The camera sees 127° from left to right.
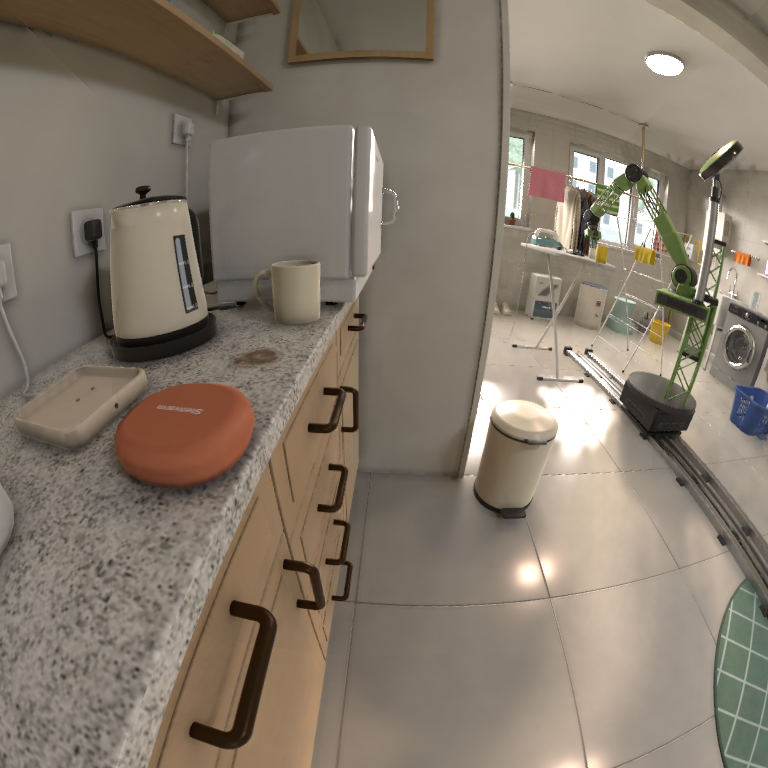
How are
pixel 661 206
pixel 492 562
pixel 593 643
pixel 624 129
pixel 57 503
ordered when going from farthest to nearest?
pixel 624 129
pixel 661 206
pixel 492 562
pixel 593 643
pixel 57 503

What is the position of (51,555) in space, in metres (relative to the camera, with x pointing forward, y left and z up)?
(0.130, 0.217, -0.112)

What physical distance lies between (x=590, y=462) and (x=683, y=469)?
0.577 meters

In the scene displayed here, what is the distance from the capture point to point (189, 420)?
0.223 m

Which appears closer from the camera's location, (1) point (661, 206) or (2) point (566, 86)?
(1) point (661, 206)

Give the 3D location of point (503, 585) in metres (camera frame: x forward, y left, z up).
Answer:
(0.916, -0.375, -0.632)

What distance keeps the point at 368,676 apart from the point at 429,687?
159mm

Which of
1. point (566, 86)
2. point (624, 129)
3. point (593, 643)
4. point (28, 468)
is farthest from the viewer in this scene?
point (624, 129)

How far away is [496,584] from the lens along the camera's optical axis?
3.022 ft

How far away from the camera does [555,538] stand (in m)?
1.069

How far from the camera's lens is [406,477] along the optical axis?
1.378 metres

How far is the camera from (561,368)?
2455 mm

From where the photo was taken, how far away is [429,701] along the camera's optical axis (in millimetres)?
597

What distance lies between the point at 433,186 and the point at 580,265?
3735 mm

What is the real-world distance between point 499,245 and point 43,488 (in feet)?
3.689

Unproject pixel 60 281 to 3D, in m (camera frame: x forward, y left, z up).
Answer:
(0.384, 0.545, 0.173)

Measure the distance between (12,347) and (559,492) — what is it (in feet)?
5.585

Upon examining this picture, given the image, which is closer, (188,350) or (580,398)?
(188,350)

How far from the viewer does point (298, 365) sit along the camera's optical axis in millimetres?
398

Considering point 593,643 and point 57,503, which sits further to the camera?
point 593,643

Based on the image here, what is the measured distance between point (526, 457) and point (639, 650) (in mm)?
776

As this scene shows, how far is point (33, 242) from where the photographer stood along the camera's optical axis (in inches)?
12.03

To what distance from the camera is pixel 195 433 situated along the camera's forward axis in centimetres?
21.0
